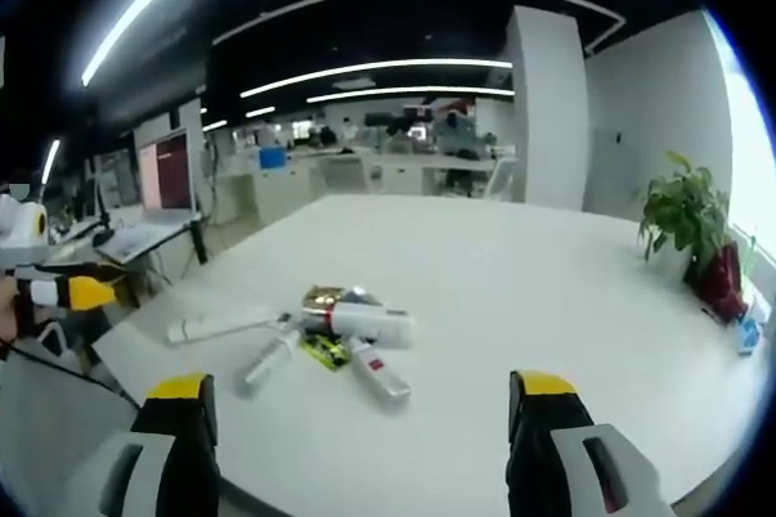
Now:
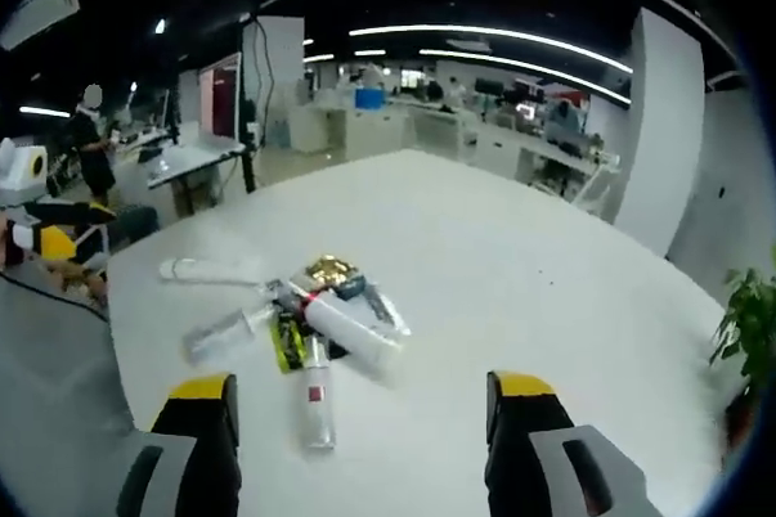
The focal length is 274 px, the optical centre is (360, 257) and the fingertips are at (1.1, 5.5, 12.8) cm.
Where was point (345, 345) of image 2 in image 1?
[370, 335]
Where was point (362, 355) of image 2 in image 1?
[386, 337]
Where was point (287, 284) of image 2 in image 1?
[300, 312]
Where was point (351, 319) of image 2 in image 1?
[369, 314]
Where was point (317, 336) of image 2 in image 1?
[347, 335]
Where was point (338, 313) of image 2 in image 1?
[356, 314]
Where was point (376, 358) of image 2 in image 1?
[397, 335]
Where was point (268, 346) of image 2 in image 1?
[308, 358]
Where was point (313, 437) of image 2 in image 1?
[390, 391]
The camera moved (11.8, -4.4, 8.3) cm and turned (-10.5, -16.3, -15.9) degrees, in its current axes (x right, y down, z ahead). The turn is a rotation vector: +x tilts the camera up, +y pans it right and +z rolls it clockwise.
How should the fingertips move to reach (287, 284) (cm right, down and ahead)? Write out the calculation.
In image 1: (300, 312)
Lens distortion: small
Corrected for the turn = (300, 312) rotated by (10.5, 16.3, 15.9) degrees = (373, 254)
Shift in x = 373 - 287 = 86 px
Pixels from centre = 373 - 360 = 13 px
Depth = (focal length * move right - pixels from centre * move ahead) / shift = (274 * 11.8 - 13 * 8.3) / 86 = (3233.2 - 107.9) / 86 = 3125.3 / 86 = 36.3 cm
Right of the camera ≈ -10.0 cm
Down from the camera ≈ 3.7 cm
From the fingertips = (right, down, depth) - fingertips = (-10.0, 3.7, 36.3) - (1.1, 5.5, 12.8) = (-11.1, -1.8, 23.5) cm
Between the fingers? no
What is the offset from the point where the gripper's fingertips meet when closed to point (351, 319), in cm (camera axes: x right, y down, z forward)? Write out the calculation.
In image 1: (369, 314)
Lens distortion: small
Corrected for the turn = (369, 314) rotated by (10.5, 16.3, 15.9) degrees = (438, 276)
Shift in x = 438 - 351 = 87 px
Pixels from centre = 438 - 360 = 78 px
Depth = (focal length * move right - pixels from centre * move ahead) / shift = (274 * 11.8 - 78 * 8.3) / 87 = (3233.2 - 647.4) / 87 = 2585.8 / 87 = 29.7 cm
Right of the camera ≈ -1.0 cm
Down from the camera ≈ 6.9 cm
From the fingertips = (right, down, depth) - fingertips = (-1.0, 6.9, 29.7) - (1.1, 5.5, 12.8) = (-2.1, 1.4, 16.9) cm
Between the fingers? no
